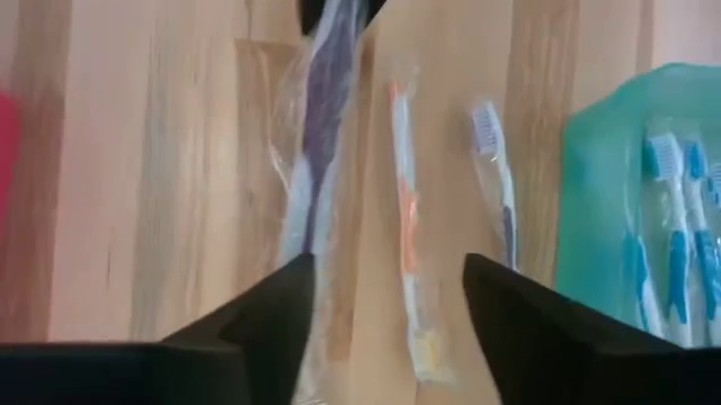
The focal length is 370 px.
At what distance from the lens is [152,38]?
21.5cm

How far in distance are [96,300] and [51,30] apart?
0.523 ft

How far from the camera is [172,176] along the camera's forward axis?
0.715 feet

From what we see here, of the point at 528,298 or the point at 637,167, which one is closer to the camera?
the point at 528,298

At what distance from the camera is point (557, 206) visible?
9.60 inches

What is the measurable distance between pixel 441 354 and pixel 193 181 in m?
0.191

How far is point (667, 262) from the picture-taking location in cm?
24.3

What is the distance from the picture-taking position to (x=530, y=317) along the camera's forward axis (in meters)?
0.073

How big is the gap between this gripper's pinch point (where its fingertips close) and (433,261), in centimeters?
13.2

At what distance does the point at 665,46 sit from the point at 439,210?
7.76 inches

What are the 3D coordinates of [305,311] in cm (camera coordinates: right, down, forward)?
(-1.4, 2.6, 9.1)

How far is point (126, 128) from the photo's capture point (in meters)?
0.215

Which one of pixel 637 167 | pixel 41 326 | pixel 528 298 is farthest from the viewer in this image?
pixel 637 167

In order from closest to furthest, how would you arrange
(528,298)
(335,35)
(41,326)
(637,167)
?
(528,298) < (335,35) < (41,326) < (637,167)

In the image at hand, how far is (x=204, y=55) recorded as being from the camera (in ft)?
0.718

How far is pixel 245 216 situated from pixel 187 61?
100mm

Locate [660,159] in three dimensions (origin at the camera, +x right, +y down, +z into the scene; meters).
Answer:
(0.198, -0.031, 0.240)

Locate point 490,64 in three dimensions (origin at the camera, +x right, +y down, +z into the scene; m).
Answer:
(0.084, -0.093, 0.238)

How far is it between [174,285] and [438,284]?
164 mm

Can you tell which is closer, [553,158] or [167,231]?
[167,231]

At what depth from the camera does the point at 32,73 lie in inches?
8.19

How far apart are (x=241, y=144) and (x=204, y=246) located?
0.066 metres

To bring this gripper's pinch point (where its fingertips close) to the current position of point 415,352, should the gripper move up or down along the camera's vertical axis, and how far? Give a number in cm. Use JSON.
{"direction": "down", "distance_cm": 7.6}

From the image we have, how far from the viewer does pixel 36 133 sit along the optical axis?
0.685ft

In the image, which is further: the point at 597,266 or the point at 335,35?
the point at 597,266

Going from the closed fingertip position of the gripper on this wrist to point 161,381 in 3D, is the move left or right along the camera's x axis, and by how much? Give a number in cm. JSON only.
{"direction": "left", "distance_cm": 3.0}

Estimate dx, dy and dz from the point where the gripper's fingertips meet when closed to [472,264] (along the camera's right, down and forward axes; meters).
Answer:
(0.020, -0.003, -0.009)
